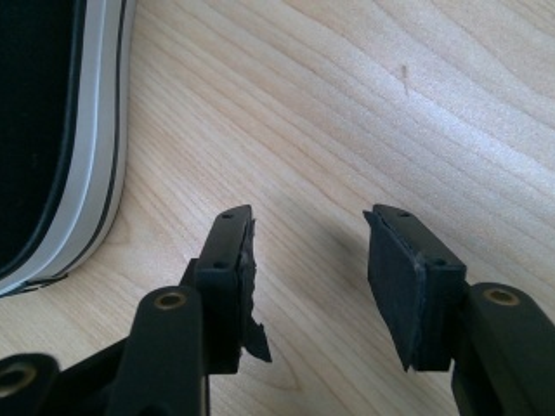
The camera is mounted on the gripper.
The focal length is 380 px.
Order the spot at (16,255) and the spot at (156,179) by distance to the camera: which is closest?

The spot at (16,255)

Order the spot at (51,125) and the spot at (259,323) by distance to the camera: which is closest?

The spot at (51,125)

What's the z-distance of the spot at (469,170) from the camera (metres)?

Approximately 0.119 m

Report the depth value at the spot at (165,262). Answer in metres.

Approximately 0.129 m

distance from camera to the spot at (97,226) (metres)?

Approximately 0.119 m

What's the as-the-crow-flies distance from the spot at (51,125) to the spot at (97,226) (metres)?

Approximately 0.034 m

